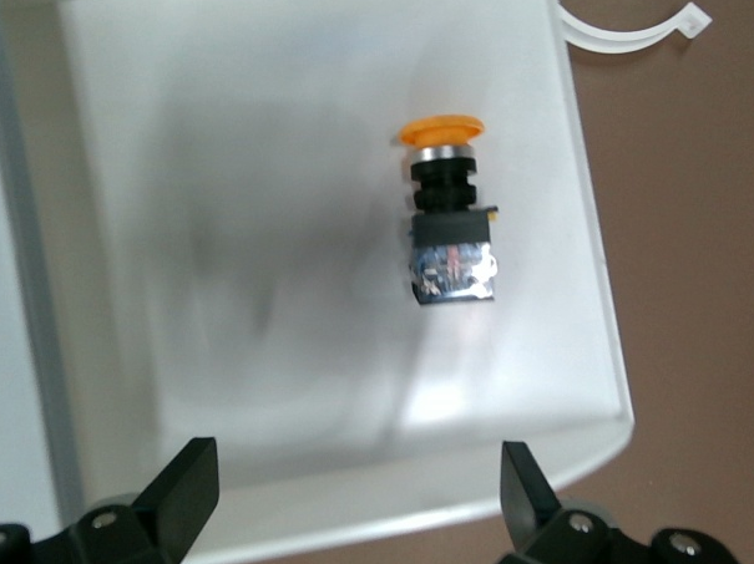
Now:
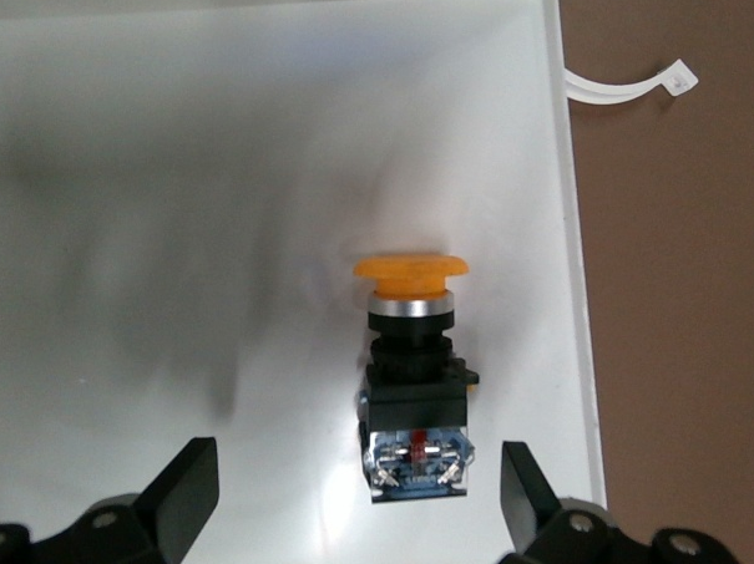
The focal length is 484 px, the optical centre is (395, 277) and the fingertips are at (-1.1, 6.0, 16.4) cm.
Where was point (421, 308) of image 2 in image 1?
[449, 151]
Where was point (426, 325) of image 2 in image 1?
[454, 165]
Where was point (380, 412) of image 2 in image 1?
[422, 234]
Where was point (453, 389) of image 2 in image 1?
[477, 213]
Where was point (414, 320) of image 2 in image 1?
[445, 161]
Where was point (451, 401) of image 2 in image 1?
[477, 223]
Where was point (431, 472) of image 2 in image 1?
[465, 281]
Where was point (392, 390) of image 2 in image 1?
[430, 216]
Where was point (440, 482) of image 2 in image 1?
[472, 290]
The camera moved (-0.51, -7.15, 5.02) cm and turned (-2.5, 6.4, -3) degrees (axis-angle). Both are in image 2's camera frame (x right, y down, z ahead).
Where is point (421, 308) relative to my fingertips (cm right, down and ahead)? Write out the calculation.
In image 1: (449, 151)
Lens distortion: small
With the camera's turn undone = (449, 151) rotated by (2.5, -6.4, 3) degrees = (402, 131)
Parallax in y = 131 − 308 = -177 px
Pixels from centre = 131 − 277 = -146 px
Depth = (focal length × move down − pixels from centre × move ahead) / parallax = (484 × (-7.15) − (-146) × 5.02) / (-177) = (-3460.6 − (-732.92)) / (-177) = -2727.68 / (-177) = 15.4 cm
Right of the camera = (x − centre x) × depth / focal length = (421 − 395) × 15.4 / 484 = 0.8 cm
Down from the camera = (y − centre y) × depth / focal length = (308 − 277) × 15.4 / 484 = 1.0 cm
Offset = (right, down, depth) − fingertips = (0.8, 1.0, 15.4) − (-1.1, 6.0, 16.4) = (1.9, -5.0, -1.0) cm
Between the fingers? no
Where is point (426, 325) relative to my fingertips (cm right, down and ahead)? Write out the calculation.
In image 1: (454, 165)
Lens distortion: small
With the camera's turn undone = (454, 165) rotated by (2.5, -6.4, 3) degrees = (406, 145)
Parallax in y = 145 − 325 = -180 px
Pixels from centre = 145 − 277 = -132 px
Depth = (focal length × move down − pixels from centre × move ahead) / parallax = (484 × (-7.15) − (-132) × 5.02) / (-180) = (-3460.6 − (-662.64)) / (-180) = -2797.96 / (-180) = 15.5 cm
Right of the camera = (x − centre x) × depth / focal length = (426 − 395) × 15.5 / 484 = 1.0 cm
Down from the camera = (y − centre y) × depth / focal length = (325 − 277) × 15.5 / 484 = 1.5 cm
Offset = (right, down, depth) − fingertips = (1.0, 1.5, 15.5) − (-1.1, 6.0, 16.4) = (2.1, -4.5, -0.9) cm
Between the fingers? no
